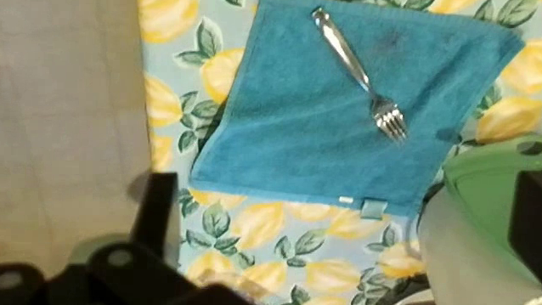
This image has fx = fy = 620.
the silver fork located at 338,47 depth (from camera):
664 millimetres
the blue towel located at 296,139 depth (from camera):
743 millimetres
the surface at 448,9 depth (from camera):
675 millimetres
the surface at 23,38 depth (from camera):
1413 millimetres
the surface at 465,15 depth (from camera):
683 millimetres
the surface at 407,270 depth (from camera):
937 millimetres
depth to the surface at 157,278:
109 millimetres
